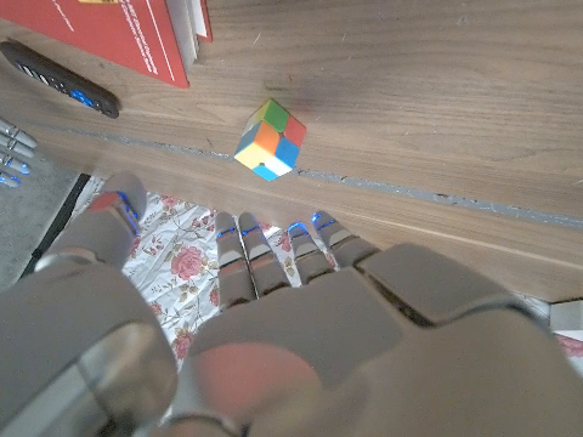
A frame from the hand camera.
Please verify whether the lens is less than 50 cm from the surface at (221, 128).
Yes.

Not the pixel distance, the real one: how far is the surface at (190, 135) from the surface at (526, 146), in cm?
36.7 cm.

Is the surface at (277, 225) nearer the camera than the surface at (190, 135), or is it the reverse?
The surface at (190, 135).

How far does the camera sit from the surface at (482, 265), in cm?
44.7 cm.

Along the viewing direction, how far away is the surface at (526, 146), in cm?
22.8 cm.

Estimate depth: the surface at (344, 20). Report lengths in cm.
18.3 cm.

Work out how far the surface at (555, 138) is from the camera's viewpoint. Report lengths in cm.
21.5 cm.

